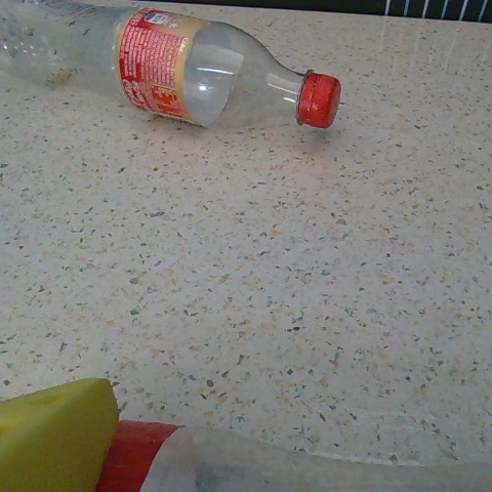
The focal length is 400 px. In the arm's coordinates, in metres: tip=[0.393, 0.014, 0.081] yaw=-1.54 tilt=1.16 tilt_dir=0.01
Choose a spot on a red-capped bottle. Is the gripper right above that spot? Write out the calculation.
Red-capped bottle: at (316, 474)
Going straight down, the gripper lands at: (304, 462)
Gap right in the image ≈ 0.004 m
Gap up in the image ≈ -0.004 m
Image right, in the arm's axes = (cos(yaw), sin(yaw)) = (cos(-1.54), sin(-1.54)) = (0.031, -1.000)
Image up, in the arm's axes = (-sin(yaw), cos(yaw)) = (1.000, 0.031)
Move = gap right × image right + gap up × image up = 0.004 × (0.031, -1.000) + (-0.004) × (1.000, 0.031) = (-0.004, -0.004) m
New position = tip + move = (0.393, 0.014) + (-0.004, -0.004) = (0.389, 0.010) m
Length of the move = √((-0.004)² + (-0.004)²) = 0.006 m
Lined up (within 0.02 m)? 0.006 < 0.02, so yes
